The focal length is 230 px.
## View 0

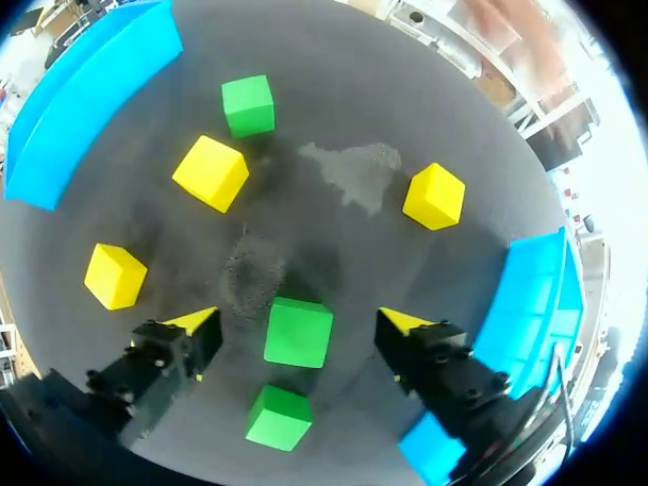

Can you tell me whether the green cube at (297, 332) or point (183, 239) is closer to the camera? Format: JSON {"answer": "green cube at (297, 332)"}
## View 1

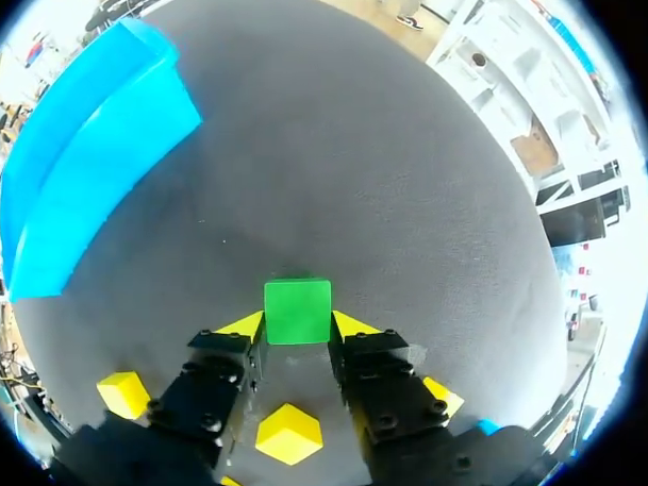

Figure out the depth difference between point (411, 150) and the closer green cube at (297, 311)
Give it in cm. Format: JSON {"answer_cm": 5}
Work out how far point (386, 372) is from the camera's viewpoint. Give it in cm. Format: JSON {"answer_cm": 7}
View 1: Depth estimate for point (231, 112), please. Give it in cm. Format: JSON {"answer_cm": 13}
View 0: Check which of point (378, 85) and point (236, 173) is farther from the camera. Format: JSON {"answer": "point (378, 85)"}
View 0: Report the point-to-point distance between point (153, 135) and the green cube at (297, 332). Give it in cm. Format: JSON {"answer_cm": 17}
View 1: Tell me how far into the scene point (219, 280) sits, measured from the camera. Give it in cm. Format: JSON {"answer_cm": 12}
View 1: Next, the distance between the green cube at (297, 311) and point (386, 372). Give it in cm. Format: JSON {"answer_cm": 5}
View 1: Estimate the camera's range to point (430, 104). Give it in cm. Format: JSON {"answer_cm": 16}
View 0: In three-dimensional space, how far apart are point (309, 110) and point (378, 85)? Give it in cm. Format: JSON {"answer_cm": 7}
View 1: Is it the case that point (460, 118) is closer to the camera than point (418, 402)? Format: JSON {"answer": false}
